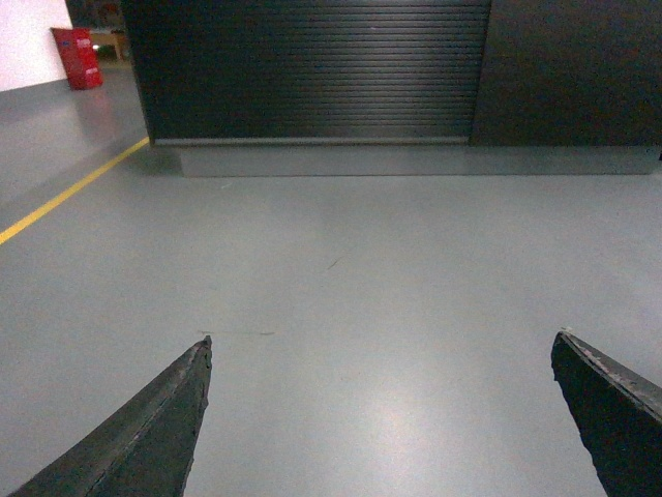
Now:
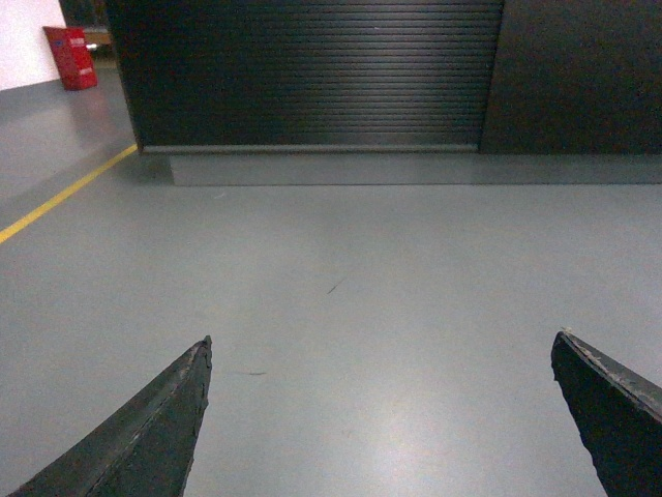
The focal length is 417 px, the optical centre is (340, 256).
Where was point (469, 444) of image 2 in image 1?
[460, 414]
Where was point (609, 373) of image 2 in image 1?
on the gripper
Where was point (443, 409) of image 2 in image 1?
[437, 384]
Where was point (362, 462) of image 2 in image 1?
[361, 430]
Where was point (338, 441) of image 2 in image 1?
[339, 412]
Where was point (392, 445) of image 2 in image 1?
[389, 416]
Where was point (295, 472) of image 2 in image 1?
[298, 439]
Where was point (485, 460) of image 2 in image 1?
[476, 428]
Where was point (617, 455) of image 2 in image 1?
on the gripper
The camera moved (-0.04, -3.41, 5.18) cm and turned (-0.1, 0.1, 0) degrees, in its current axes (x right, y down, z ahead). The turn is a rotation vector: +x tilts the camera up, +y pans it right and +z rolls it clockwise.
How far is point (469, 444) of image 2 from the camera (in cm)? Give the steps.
Match in image 1: (460, 414)
Lens distortion: small
Without the rotation = (460, 414) rotated by (0.1, -0.1, 0) degrees = (459, 413)
Shift in y = 413 - 444 = -31 px
Pixels from centre = 413 - 256 = 157 px
Depth = (focal length * move down - pixels from centre * move ahead) / shift = (417 * (-3.41) - 157 * 5.18) / (-31) = (-1421.97 - 813.26) / (-31) = -2235.23 / (-31) = 72.1 cm
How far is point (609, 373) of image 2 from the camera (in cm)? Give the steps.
Match in image 1: it moves with the camera, so can't triangulate
Estimated depth ≈ 8.2 cm
